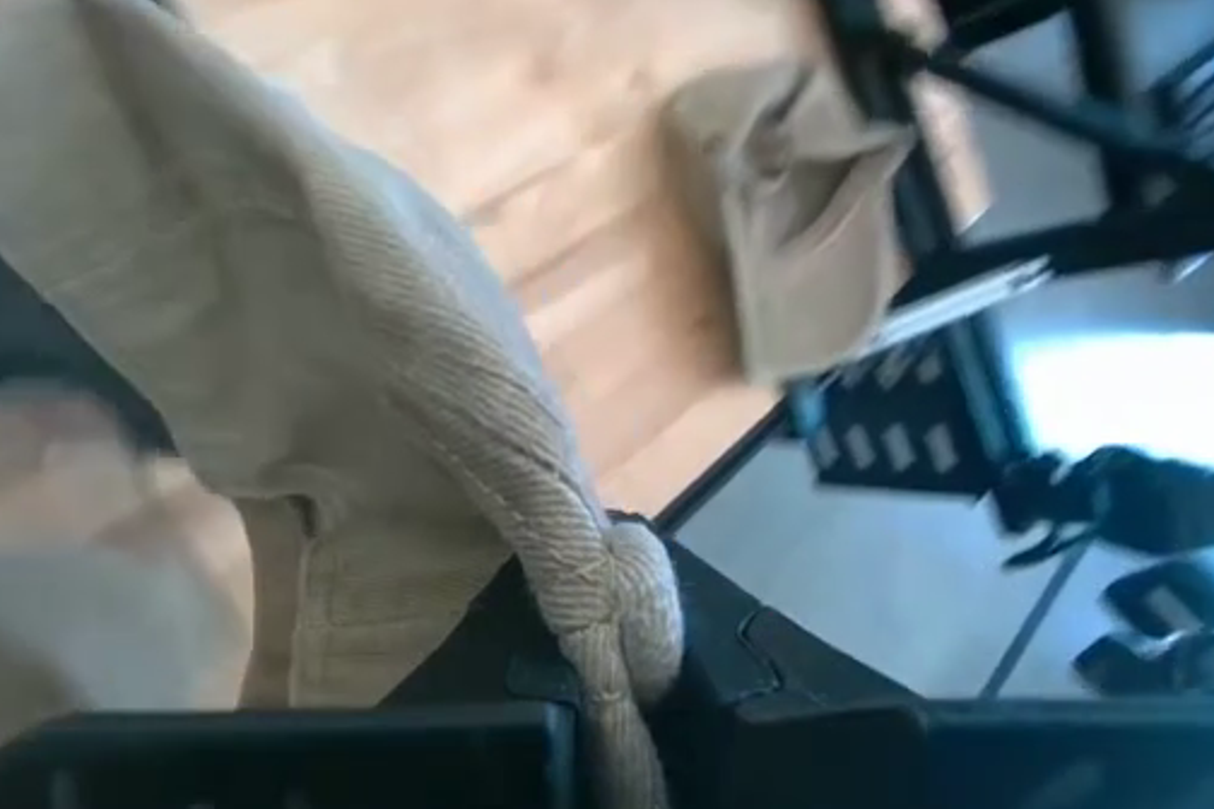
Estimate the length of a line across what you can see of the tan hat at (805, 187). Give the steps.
Real size ≈ 22.4 cm
Opposite edges: (762, 65), (863, 353)
Size in pixels = √((863 − 762)² + (353 − 65)²) = 305 px
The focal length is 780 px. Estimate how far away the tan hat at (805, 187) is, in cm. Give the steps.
Depth = focal length × real size / size in pixels = 780 × 22.4 / 305 = 57.3 cm
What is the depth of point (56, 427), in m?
0.341
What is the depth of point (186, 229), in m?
0.140
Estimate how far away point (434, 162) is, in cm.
44.5
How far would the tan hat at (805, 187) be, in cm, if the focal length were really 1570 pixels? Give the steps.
Depth = focal length × real size / size in pixels = 1570 × 22.4 / 305 = 115.3 cm
